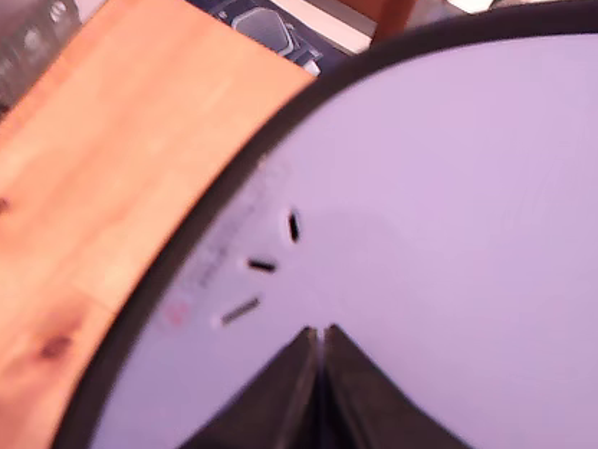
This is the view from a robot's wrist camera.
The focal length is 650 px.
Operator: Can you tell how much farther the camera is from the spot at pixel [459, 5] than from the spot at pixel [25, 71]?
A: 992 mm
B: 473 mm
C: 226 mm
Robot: B
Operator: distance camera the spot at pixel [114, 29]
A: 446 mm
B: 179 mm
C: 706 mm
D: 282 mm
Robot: A
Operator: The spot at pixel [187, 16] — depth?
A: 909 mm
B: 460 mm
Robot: B
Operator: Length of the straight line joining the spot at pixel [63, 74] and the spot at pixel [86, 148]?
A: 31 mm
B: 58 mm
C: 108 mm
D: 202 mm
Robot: B
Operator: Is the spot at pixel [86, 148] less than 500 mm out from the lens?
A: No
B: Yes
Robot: B
